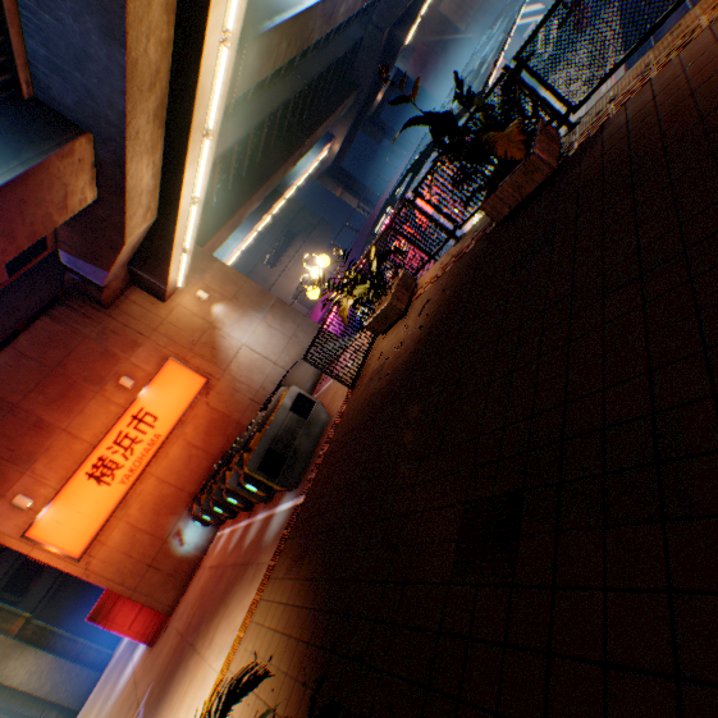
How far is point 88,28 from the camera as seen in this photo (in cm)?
738

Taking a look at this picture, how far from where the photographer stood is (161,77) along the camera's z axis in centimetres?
879

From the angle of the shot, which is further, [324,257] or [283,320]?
[283,320]

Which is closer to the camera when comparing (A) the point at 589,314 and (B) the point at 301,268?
(A) the point at 589,314

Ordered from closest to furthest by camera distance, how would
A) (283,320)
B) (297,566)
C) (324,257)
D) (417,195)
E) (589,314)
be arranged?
(589,314)
(297,566)
(417,195)
(324,257)
(283,320)

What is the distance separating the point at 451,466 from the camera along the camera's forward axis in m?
3.58

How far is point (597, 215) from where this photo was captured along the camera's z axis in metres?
3.77

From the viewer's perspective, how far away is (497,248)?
221 inches

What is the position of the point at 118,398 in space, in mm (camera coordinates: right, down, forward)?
(-8245, 1361, 14301)

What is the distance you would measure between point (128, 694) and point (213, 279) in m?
14.1

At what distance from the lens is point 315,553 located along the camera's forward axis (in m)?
5.21

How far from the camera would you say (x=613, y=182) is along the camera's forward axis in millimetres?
3845

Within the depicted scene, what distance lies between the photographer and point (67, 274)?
1455 cm

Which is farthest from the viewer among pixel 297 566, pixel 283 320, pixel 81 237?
pixel 283 320

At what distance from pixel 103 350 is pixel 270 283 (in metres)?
36.0

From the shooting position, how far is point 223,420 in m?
15.6

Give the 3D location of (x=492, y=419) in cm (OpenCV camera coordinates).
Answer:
(113, 51, 343)

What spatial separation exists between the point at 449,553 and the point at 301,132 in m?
33.0

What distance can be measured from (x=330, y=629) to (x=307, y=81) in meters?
31.6

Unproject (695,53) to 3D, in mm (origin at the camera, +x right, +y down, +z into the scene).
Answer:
(3251, -2950, 3846)

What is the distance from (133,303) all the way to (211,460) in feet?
22.0

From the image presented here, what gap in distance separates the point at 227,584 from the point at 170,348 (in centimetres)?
993
